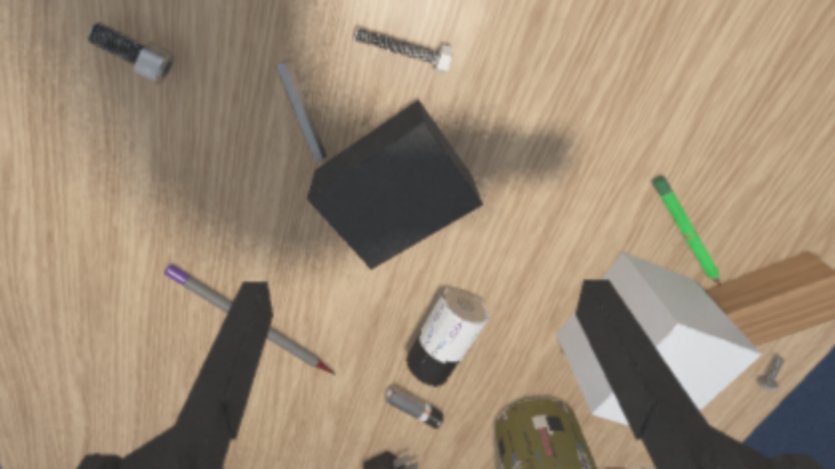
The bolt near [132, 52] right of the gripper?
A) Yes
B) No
B
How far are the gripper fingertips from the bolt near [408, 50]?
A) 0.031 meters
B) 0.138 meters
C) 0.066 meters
B
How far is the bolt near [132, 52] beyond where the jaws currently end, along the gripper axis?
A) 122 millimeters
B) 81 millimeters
A
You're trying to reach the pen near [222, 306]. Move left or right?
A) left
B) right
A
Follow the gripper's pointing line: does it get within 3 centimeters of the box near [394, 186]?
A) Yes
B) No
A
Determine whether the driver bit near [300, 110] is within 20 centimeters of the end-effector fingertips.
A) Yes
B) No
A
